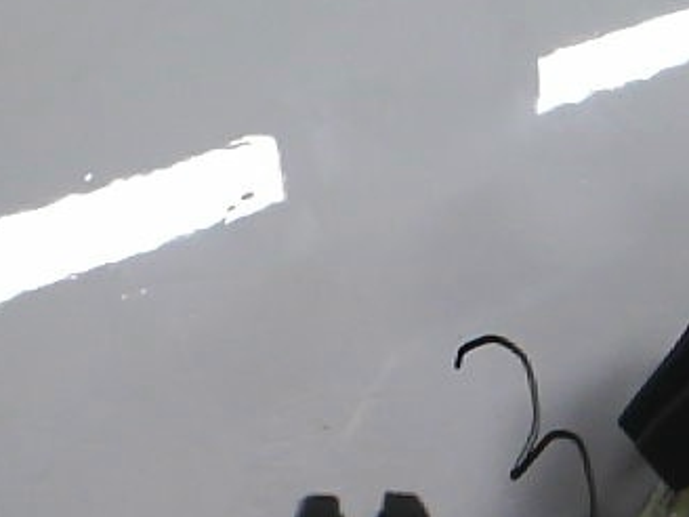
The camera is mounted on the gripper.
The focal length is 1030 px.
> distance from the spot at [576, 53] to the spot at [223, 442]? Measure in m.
About 0.279 metres.
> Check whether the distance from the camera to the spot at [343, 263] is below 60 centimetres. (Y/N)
Y.
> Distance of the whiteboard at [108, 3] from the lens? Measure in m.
About 0.421 metres.
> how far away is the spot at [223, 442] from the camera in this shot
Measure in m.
About 0.360 metres.
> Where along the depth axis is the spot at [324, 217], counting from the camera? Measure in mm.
About 418 millimetres.
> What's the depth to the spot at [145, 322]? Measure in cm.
About 36.8 centimetres.
